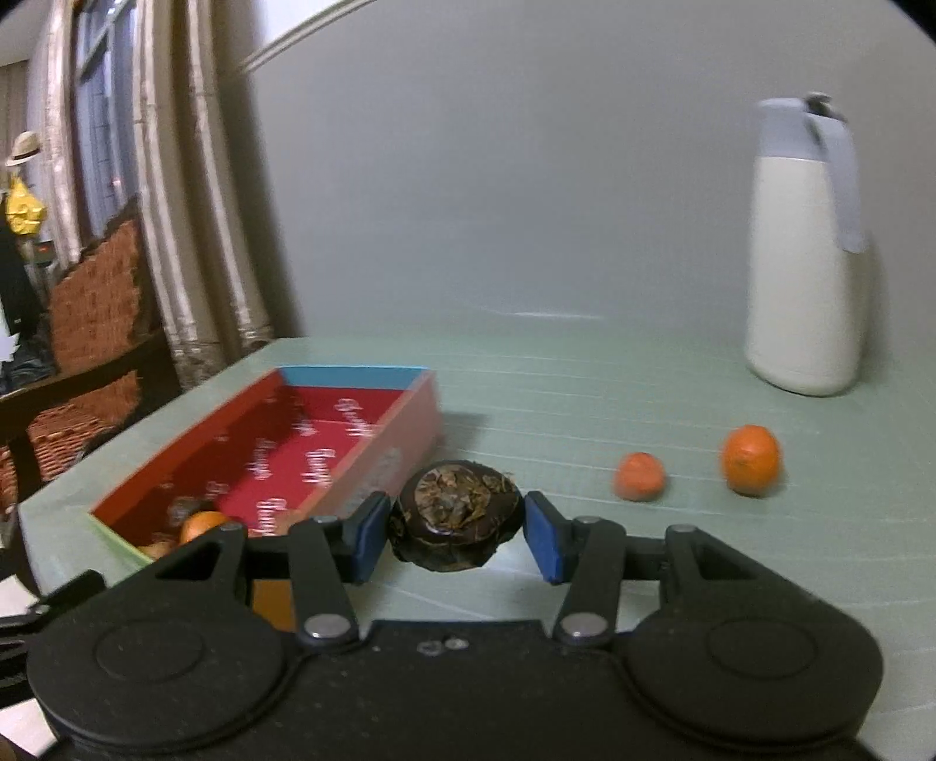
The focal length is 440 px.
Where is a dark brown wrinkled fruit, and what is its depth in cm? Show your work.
Location: (453, 513)
Endpoints: (400, 497), (511, 537)
Span in the image = √((511 - 400)² + (537 - 497)²) = 118 px
Physical span ≈ 3.6 cm
Distance from the camera = focal length · physical span / span in the image = 440 · 3.6 / 118 = 13.4 cm
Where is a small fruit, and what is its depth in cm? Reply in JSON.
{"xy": [752, 460], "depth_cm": 21.1}
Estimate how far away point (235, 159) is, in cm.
66.1
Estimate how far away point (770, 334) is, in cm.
31.7
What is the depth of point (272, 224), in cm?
70.2
